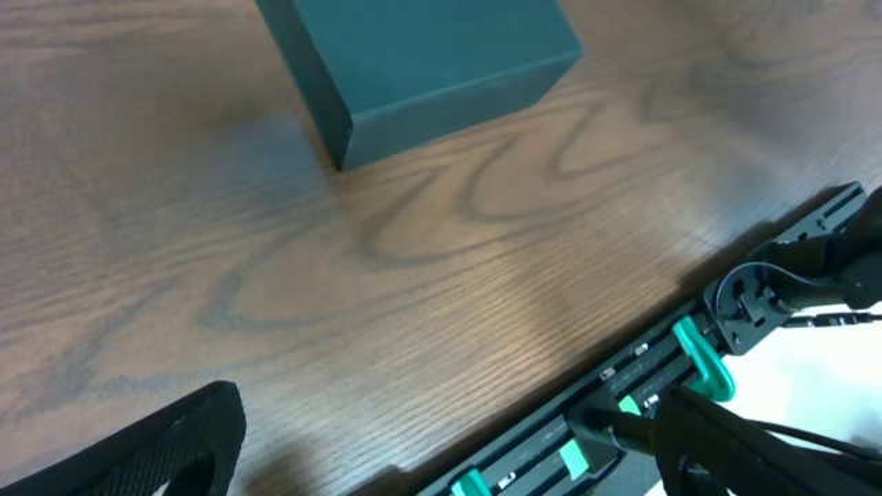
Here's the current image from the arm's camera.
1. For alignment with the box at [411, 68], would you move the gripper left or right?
left
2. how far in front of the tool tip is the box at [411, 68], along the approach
~9.6 inches
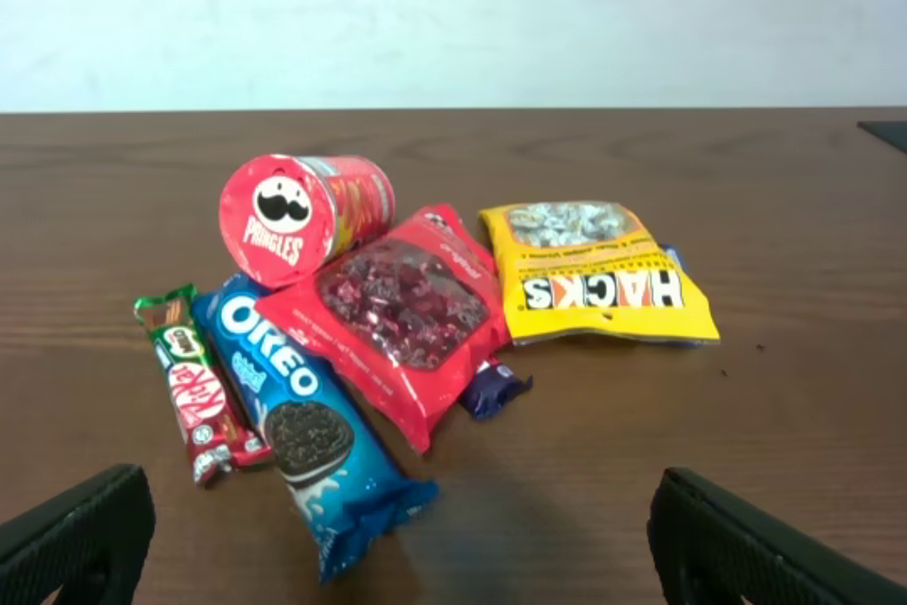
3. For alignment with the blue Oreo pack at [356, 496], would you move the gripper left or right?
left
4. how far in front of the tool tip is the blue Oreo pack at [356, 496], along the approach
~3.4 inches
